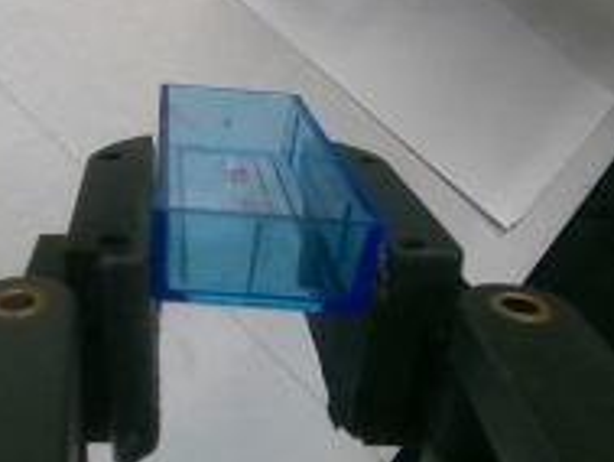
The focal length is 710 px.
how far away is the spot at (475,187) from the camera in this shot
(in millimeters)
268 millimetres
how far away is the spot at (368,206) from the camera in this shot
(in millimeters)
95 millimetres
how far away is the spot at (462,8) from the camera in this shot
(in millimeters)
322 millimetres
how far away is the spot at (599,401) from the camera in this shot
(in millimeters)
71 millimetres
how far away is the spot at (99,323) from the camera in this shot
(in millimeters)
85 millimetres
